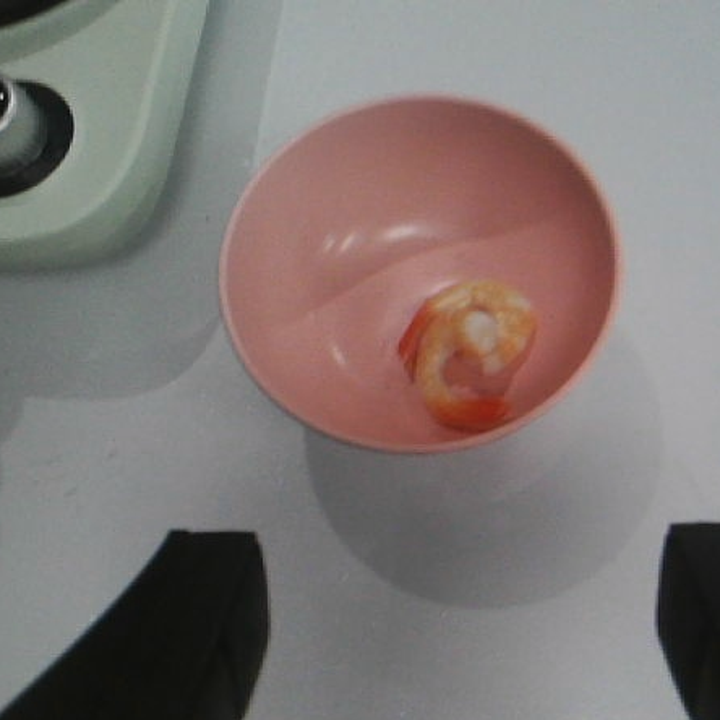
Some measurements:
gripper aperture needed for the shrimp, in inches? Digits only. 1.8
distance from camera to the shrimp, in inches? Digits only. 11.3
